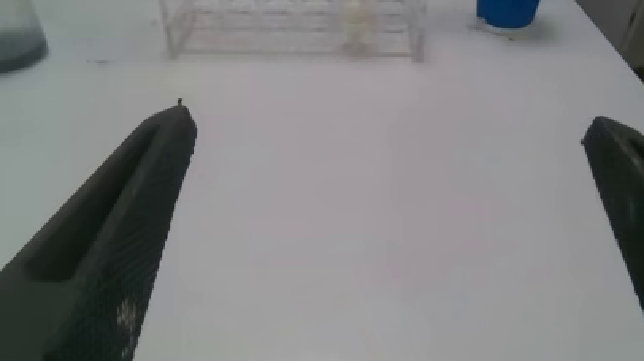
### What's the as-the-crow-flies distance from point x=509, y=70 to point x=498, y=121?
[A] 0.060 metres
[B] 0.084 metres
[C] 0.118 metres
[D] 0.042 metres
B

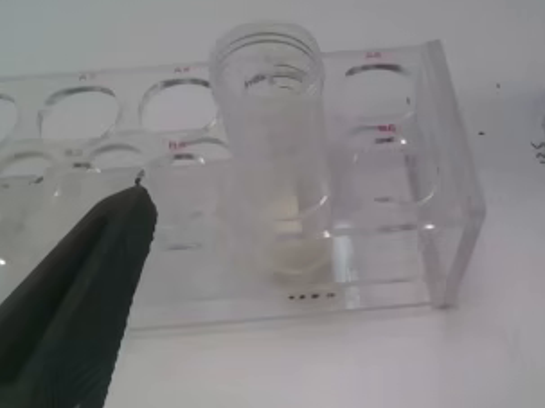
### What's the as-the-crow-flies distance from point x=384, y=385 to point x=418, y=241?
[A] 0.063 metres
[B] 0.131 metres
A

